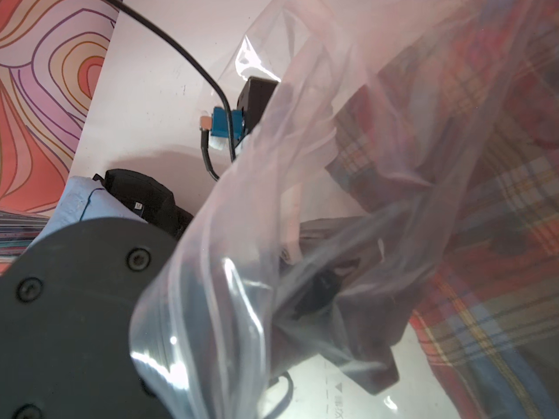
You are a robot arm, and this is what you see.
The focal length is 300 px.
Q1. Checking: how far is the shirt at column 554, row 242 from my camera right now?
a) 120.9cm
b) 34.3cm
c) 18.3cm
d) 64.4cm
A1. c

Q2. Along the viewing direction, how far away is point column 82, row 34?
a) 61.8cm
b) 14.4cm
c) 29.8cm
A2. a

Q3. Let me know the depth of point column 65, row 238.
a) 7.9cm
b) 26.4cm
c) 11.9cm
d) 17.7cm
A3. a

